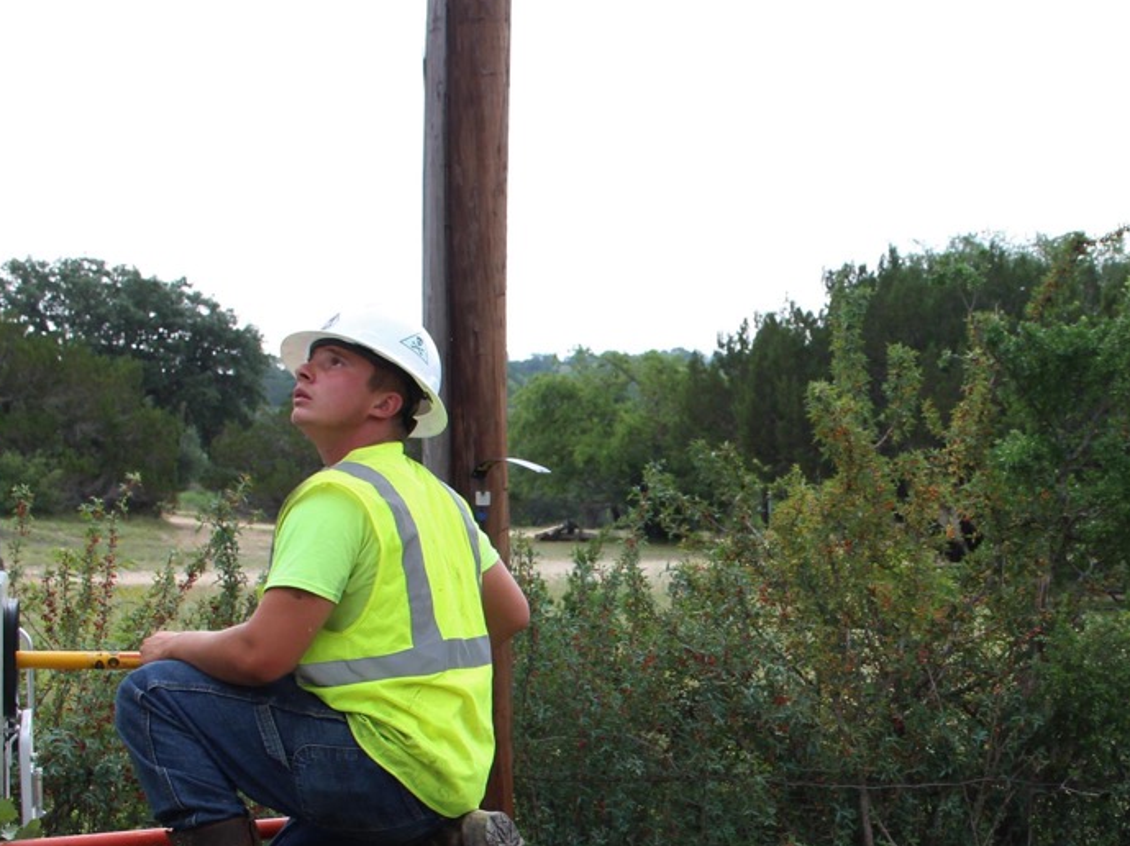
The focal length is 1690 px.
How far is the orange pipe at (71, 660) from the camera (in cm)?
462.9
